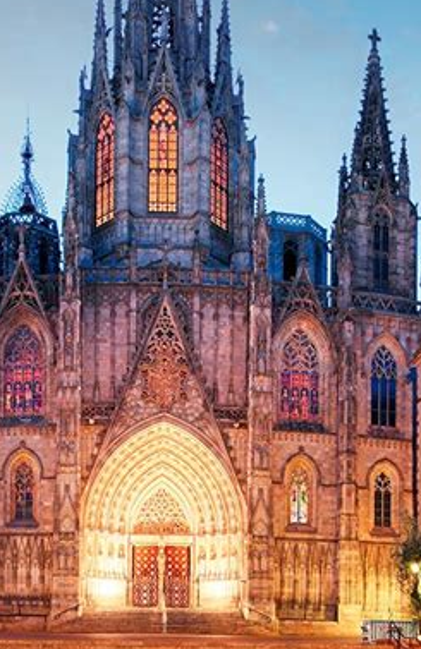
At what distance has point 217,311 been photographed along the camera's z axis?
184ft

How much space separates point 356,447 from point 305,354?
4301mm

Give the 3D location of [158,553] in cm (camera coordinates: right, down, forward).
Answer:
(-210, 928, 5638)

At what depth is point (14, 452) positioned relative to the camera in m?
55.1

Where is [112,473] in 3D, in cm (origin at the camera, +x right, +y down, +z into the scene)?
(-389, 590, 5511)

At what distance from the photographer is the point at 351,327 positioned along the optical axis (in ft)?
187

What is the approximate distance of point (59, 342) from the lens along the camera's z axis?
54.2 meters

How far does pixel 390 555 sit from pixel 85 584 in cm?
1229

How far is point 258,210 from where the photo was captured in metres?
56.5

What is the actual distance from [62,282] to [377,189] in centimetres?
1512

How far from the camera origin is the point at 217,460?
5492cm

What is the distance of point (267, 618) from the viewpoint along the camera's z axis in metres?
52.6

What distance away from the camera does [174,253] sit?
57.8 metres

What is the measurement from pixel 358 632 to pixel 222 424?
9450 millimetres

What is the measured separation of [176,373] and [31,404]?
598 centimetres

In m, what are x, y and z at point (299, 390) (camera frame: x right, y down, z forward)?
(3.64, 2.70, 56.97)

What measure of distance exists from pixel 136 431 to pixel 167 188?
1125cm

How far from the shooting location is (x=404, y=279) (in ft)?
195
